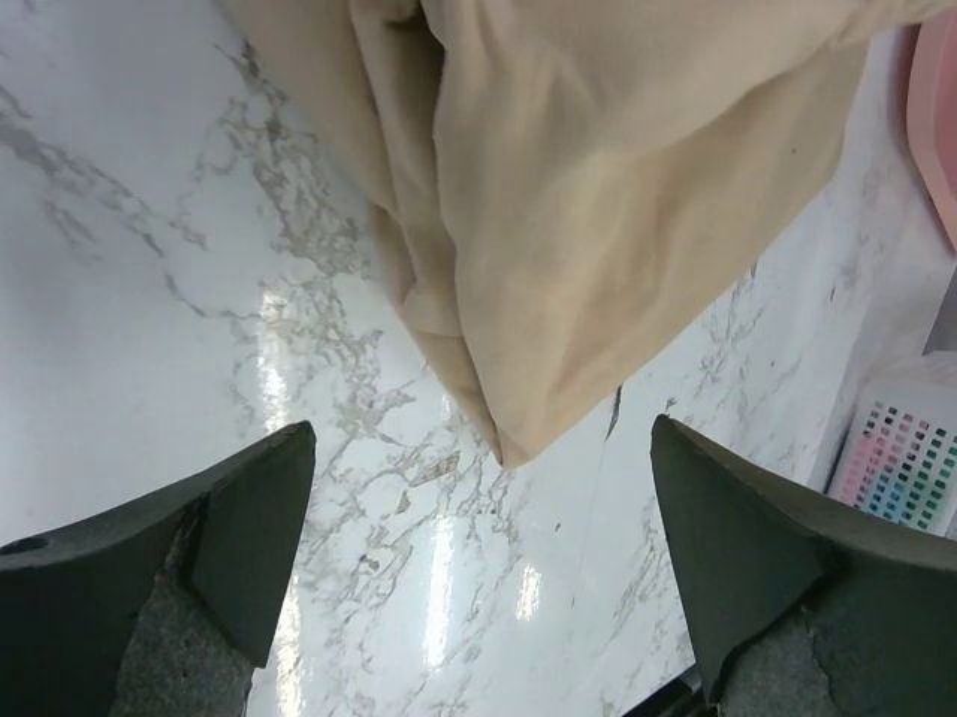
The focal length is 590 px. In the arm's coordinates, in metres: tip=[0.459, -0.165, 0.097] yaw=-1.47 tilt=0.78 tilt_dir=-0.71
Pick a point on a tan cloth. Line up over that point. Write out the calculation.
Tan cloth: at (649, 200)
Going straight down, the gripper lands at: (345, 342)
Error right in the picture ≈ 0.112 m
Error up in the picture ≈ 0.046 m
Picture right, in the arm's axes = (cos(yaw), sin(yaw)) = (cos(-1.47), sin(-1.47)) = (0.101, -0.995)
Picture up, in the arm's axes = (-sin(yaw), cos(yaw)) = (0.995, 0.101)
Move = error right × picture right + error up × picture up = 0.112 × (0.101, -0.995) + 0.046 × (0.995, 0.101) = (0.057, -0.107) m
New position = tip + move = (0.459, -0.165) + (0.057, -0.107) = (0.516, -0.272) m
Length of the move = √(0.057² + (-0.107)²) = 0.121 m
Already lined up (within 0.02 m)? 0.121 ≥ 0.02, so no
